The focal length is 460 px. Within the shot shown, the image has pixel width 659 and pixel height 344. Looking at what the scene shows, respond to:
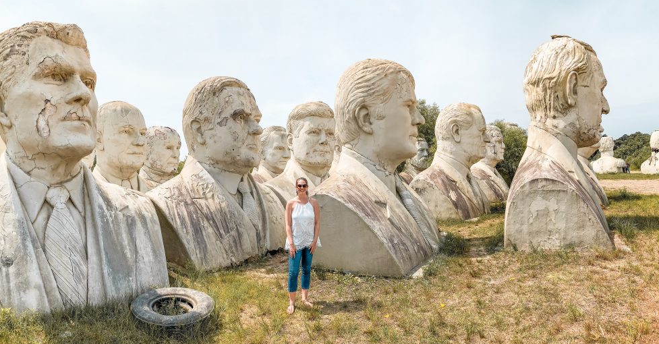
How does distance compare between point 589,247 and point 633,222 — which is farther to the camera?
point 633,222

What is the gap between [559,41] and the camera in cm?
623

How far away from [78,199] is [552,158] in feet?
18.0

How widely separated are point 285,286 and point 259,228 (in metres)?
1.52

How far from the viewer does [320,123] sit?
30.3 ft

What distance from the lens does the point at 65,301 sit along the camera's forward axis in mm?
3536

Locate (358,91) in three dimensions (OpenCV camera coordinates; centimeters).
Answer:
(36, -99, 566)

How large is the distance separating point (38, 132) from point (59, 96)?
0.33 m

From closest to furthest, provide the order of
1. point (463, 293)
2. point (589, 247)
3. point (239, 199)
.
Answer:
point (463, 293) → point (589, 247) → point (239, 199)

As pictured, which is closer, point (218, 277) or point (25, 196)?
point (25, 196)

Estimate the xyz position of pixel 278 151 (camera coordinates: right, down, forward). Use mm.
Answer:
(-1280, -513, 11440)

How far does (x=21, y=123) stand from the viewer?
3.57 metres

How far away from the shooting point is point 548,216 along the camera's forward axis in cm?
554

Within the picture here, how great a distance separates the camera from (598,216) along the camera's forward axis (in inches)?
220

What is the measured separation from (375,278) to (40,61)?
3702 mm

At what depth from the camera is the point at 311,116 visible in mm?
9192

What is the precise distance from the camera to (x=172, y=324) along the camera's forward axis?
348 cm

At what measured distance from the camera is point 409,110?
5853 mm

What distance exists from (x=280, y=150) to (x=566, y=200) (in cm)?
729

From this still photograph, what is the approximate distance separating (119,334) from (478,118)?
894 cm

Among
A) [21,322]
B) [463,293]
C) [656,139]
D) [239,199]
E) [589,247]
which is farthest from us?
[656,139]

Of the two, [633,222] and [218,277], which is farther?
[633,222]

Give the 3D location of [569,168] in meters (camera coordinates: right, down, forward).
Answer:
(3.08, -0.05, 5.94)
